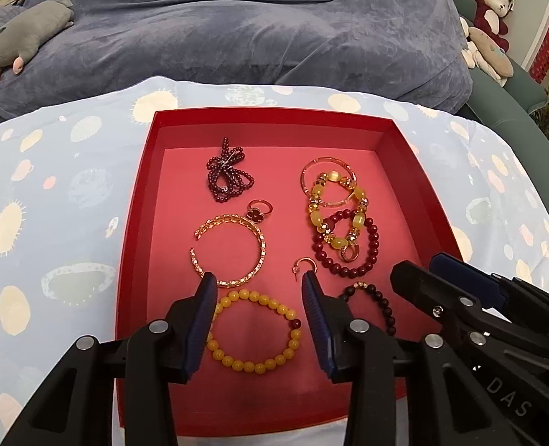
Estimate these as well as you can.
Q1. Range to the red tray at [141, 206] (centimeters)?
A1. 16.6 centimeters

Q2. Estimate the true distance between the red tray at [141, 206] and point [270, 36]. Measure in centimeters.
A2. 67.7 centimeters

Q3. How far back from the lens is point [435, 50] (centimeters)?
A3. 74.1 centimeters

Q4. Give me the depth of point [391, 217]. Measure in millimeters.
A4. 235 millimeters

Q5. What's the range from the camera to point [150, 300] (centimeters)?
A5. 16.4 centimeters

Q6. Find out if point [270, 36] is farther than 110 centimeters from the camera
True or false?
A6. False

